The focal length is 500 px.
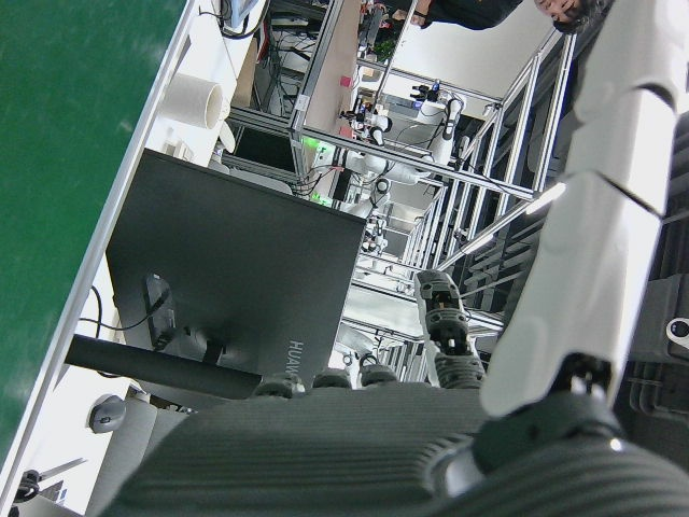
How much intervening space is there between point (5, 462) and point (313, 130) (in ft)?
7.228

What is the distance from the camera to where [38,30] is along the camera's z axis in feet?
0.570

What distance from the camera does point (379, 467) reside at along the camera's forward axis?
0.077 metres

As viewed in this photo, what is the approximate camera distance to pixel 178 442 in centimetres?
8.6

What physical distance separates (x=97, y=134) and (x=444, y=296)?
17.1 cm

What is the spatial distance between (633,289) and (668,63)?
0.123 ft

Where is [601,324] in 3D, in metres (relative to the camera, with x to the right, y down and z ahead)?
(0.036, 0.009, 0.071)

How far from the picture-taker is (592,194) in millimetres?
76

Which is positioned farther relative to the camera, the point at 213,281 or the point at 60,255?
the point at 213,281

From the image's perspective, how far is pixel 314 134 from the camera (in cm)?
231.4

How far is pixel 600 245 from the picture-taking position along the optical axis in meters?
0.074

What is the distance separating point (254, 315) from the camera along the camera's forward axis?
643mm

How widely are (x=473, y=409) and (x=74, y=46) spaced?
7.87 inches

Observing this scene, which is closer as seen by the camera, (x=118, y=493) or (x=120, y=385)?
(x=118, y=493)

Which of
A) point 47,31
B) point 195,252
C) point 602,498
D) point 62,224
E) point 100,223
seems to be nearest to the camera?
point 602,498

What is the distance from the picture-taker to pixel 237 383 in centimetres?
64.3

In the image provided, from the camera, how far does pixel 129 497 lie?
0.076 meters

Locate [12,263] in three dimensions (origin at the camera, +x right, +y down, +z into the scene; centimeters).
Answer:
(-13.1, 0.0, 19.5)

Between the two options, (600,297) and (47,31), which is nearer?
(600,297)

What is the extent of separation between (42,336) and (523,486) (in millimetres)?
233

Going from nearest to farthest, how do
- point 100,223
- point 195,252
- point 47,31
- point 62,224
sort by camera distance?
point 47,31
point 62,224
point 100,223
point 195,252

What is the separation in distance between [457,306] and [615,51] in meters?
0.134

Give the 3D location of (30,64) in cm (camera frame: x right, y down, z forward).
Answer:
(-11.1, -7.0, 17.5)
